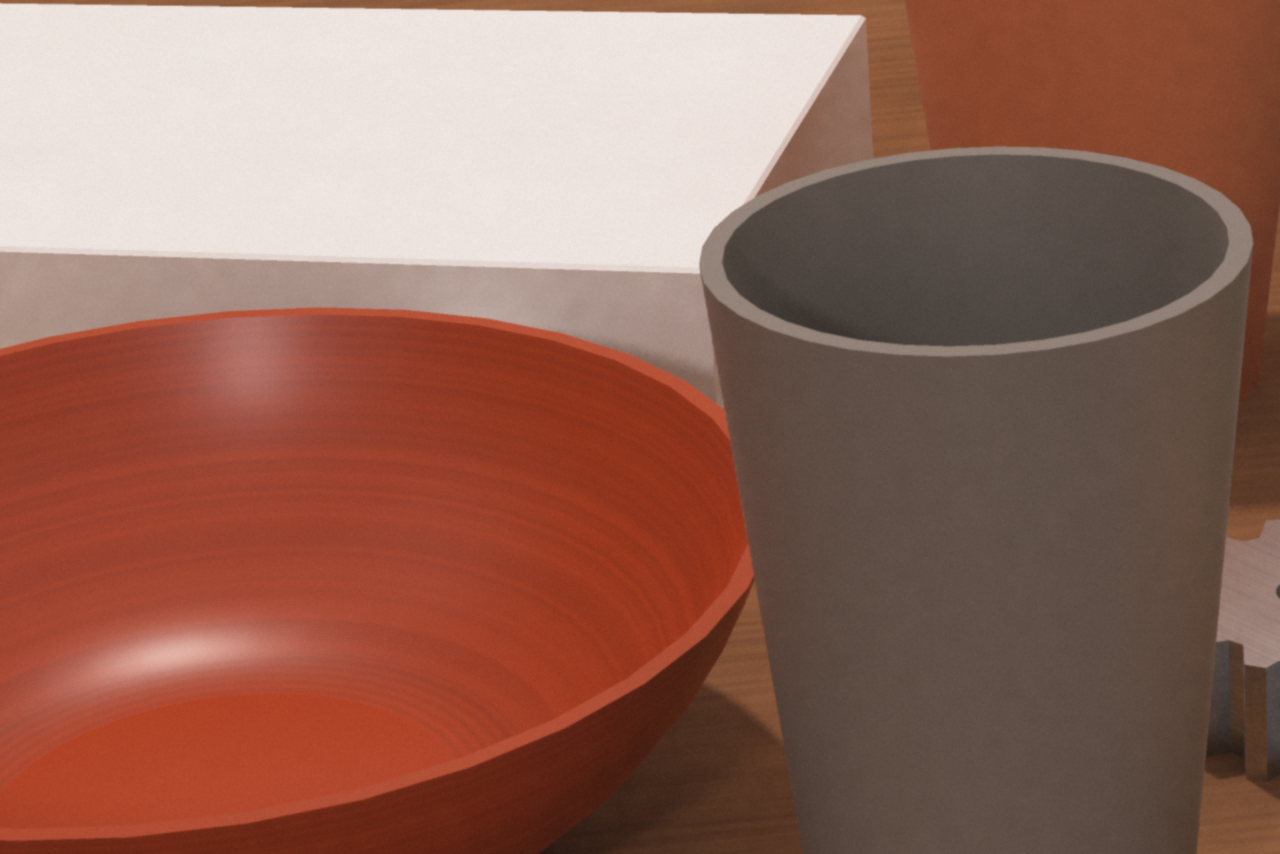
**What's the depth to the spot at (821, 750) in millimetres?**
523mm.

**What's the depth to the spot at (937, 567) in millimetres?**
496mm.

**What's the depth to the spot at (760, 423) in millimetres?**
503mm.

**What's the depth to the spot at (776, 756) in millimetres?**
622mm.

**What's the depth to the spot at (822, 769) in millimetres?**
525mm.

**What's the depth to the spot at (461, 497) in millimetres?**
657mm.

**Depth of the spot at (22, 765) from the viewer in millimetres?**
629mm.

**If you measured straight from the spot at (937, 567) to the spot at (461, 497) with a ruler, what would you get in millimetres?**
174mm.

